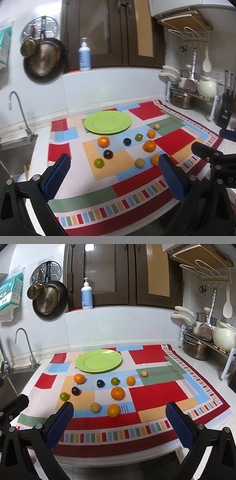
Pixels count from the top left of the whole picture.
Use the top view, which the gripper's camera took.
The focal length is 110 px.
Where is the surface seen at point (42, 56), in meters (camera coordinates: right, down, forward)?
(-0.327, -0.281, 0.354)

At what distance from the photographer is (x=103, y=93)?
612 millimetres

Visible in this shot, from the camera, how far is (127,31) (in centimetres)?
56.5

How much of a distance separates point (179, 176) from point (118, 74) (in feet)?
1.997

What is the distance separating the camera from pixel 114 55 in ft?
1.992

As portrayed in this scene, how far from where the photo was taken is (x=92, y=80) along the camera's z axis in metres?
0.554

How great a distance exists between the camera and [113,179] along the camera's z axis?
0.832 feet

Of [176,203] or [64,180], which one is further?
[64,180]

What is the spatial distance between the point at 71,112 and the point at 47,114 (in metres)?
0.138

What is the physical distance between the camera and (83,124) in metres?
0.518

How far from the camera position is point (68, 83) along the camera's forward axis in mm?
504

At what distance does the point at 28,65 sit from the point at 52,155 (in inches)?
16.10

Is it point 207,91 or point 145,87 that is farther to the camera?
point 145,87

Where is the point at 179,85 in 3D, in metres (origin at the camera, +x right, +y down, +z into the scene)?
(0.439, -0.233, 0.687)

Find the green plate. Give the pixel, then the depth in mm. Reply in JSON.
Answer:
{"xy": [108, 122], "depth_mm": 524}

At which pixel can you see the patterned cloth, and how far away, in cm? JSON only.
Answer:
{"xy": [134, 198], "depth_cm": 20.4}

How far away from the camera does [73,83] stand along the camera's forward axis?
51.2 cm

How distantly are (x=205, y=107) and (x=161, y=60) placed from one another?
511 millimetres

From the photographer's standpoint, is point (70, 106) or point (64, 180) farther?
point (70, 106)

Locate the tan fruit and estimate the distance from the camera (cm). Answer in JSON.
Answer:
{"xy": [139, 163], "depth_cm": 28.1}
